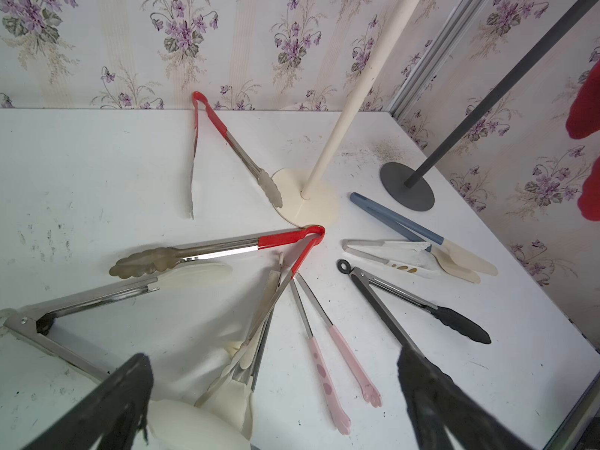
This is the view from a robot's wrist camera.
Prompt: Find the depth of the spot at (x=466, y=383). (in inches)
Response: ~16 inches

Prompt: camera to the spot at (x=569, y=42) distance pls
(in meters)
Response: ~0.56 meters

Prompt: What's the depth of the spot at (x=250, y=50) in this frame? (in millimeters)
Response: ~501 millimeters

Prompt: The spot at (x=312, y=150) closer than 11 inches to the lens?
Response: no

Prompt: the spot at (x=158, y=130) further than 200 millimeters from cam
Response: yes

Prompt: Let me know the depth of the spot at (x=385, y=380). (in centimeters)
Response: ~35 centimeters

